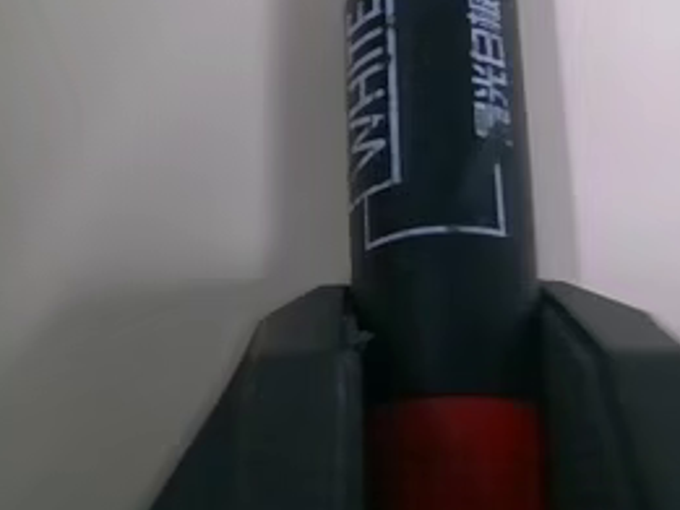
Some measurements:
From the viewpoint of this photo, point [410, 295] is 8.8 cm away.
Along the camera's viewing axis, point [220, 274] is 11.0 cm out.
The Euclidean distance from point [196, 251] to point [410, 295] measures 3.2 cm.
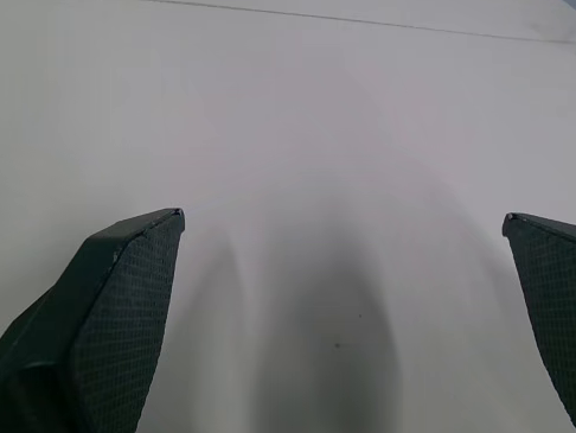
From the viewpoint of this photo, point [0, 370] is 5.7 cm away.
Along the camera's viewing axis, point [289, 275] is 13.7 cm out.
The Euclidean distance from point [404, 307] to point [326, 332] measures 2.6 cm.
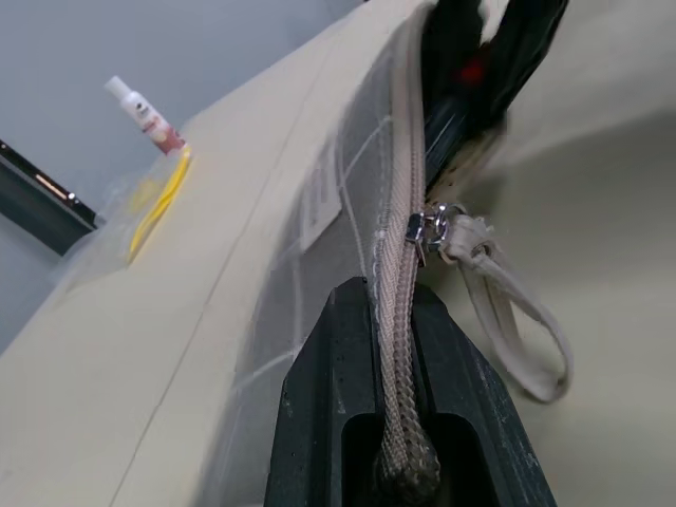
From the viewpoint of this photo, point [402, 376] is 6.7 cm away.
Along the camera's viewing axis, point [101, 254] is 53.2 cm out.
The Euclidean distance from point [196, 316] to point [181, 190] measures 29.3 cm.
